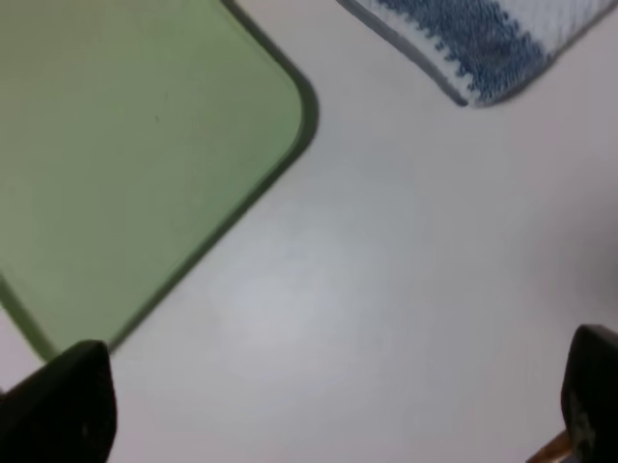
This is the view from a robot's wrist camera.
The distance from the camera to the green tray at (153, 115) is sixteen inches.
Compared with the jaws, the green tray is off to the left.
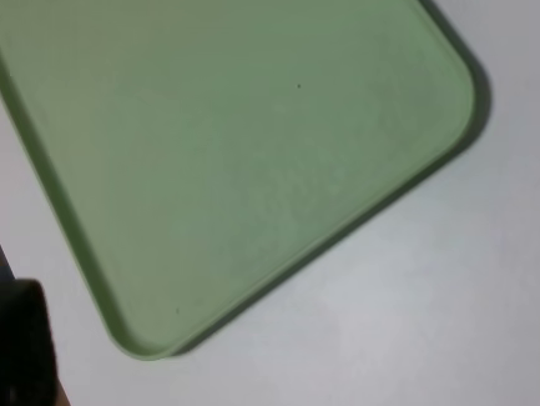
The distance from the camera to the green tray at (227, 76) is eighteen inches.
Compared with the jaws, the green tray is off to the left.
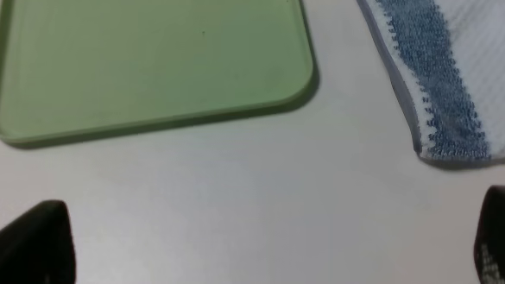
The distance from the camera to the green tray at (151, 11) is eighteen inches.
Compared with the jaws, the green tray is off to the left.
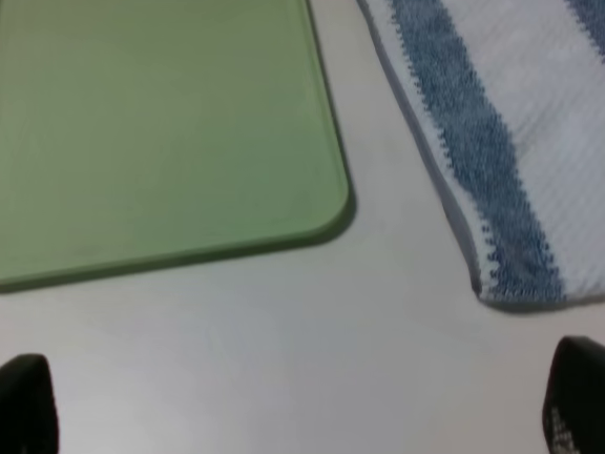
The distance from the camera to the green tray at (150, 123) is eighteen inches.
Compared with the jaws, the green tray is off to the left.
